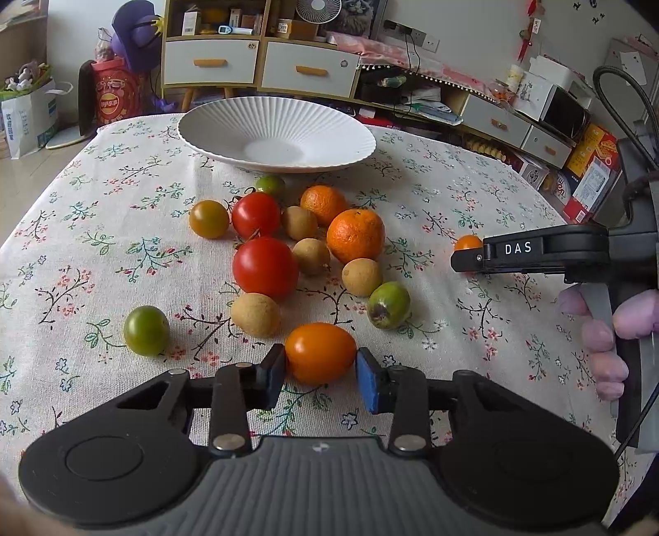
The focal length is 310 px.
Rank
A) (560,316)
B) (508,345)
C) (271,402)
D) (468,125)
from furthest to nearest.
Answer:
(468,125) → (560,316) → (508,345) → (271,402)

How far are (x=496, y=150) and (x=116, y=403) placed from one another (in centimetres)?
179.2

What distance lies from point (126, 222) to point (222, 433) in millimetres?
216

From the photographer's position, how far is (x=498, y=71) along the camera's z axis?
1166 millimetres

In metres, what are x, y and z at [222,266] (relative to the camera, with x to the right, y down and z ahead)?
(-0.066, -0.010, 0.199)

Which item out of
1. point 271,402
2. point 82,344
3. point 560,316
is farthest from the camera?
point 560,316

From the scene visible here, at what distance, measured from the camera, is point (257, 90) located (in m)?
0.990

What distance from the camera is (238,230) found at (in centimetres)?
20.8

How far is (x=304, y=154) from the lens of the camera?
31.4cm

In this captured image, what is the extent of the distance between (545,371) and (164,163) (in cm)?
40.2

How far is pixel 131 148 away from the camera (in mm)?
292

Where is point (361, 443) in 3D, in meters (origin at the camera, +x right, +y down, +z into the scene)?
(0.009, 0.035, 0.060)

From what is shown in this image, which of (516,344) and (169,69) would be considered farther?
(169,69)

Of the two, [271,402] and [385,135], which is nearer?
[271,402]

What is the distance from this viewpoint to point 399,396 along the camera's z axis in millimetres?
83

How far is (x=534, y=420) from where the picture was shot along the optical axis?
5.7 centimetres

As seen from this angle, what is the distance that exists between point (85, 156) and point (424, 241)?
1.308 ft

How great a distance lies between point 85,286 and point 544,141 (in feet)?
6.443

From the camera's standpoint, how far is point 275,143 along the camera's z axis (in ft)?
1.066

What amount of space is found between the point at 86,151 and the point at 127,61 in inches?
37.10

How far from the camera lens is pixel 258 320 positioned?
0.156 m

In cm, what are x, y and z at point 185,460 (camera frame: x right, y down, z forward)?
(-2.7, 3.6, 5.0)

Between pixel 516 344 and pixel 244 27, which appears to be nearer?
pixel 516 344
